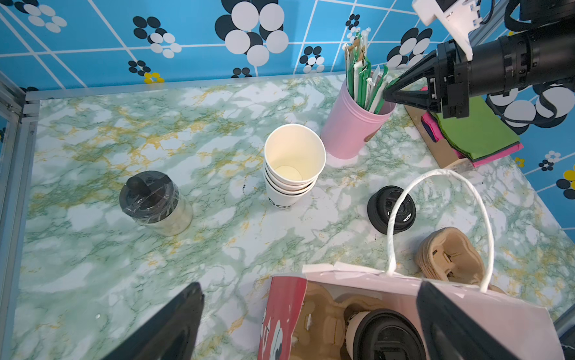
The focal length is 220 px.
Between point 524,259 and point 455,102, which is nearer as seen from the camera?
point 455,102

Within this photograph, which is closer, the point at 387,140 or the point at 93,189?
the point at 93,189

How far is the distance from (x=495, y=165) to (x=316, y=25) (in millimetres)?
618

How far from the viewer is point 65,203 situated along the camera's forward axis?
0.395 metres

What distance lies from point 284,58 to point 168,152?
34.8cm

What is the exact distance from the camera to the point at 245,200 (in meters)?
0.436

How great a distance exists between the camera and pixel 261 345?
307mm

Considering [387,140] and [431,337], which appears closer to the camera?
[431,337]

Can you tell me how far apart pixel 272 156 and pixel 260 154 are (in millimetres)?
147

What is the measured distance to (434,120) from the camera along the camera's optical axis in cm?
54.0

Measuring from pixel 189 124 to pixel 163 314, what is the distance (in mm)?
457

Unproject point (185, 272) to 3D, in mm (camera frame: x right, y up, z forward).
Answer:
(-162, -139, 381)

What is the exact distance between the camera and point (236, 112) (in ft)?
1.663

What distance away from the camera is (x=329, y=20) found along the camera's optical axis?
0.495 meters

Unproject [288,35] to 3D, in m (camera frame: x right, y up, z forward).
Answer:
(0.004, 0.322, 0.506)

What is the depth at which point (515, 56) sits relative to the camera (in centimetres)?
20.6

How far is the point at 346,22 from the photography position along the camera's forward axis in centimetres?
51.2
